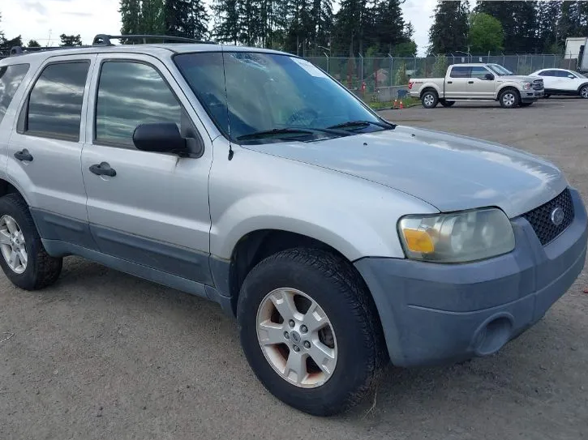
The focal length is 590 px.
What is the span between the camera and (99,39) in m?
4.27

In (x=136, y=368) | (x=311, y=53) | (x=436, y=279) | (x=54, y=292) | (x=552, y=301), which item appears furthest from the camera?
(x=311, y=53)

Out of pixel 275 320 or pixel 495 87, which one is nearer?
pixel 275 320

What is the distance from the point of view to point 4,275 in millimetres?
5168

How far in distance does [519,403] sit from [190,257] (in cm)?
194

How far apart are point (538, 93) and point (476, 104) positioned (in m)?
3.50

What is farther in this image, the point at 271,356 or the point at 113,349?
the point at 113,349

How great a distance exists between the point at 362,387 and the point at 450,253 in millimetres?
760

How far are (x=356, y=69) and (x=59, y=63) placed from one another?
25.9 meters

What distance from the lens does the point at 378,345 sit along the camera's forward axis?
107 inches

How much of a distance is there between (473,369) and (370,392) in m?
0.79

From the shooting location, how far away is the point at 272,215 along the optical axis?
2.88m

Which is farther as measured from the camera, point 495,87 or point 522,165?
point 495,87

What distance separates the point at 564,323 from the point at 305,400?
2.02 metres

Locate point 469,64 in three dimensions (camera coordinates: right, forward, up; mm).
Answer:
(7278, 24605, 6476)

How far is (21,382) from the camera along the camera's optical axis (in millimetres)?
3372

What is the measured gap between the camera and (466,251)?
2.58 metres

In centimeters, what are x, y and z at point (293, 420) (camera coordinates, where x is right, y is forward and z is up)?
(0, 298, -101)

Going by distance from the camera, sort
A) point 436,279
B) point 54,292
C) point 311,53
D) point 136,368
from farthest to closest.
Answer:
1. point 311,53
2. point 54,292
3. point 136,368
4. point 436,279

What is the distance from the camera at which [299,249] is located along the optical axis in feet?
9.56

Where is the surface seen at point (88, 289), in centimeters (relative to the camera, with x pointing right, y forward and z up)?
(-169, 481, -58)

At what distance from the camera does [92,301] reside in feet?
15.0

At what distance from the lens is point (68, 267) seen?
5.35 m
